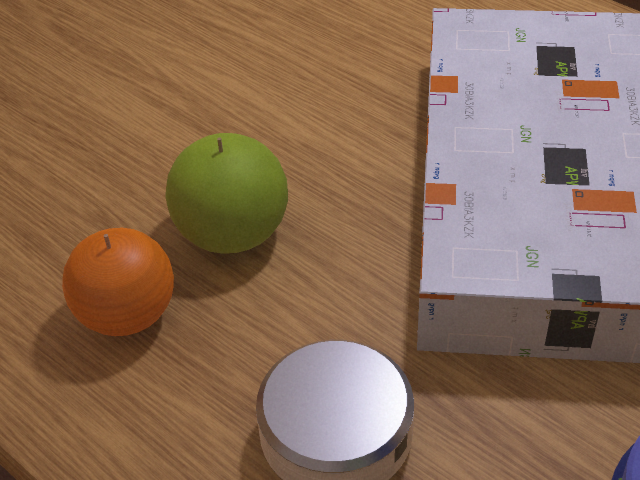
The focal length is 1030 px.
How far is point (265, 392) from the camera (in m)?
0.556
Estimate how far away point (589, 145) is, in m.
0.652
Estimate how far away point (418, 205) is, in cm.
69.8
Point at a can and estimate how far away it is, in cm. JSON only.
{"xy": [335, 413], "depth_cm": 54.6}
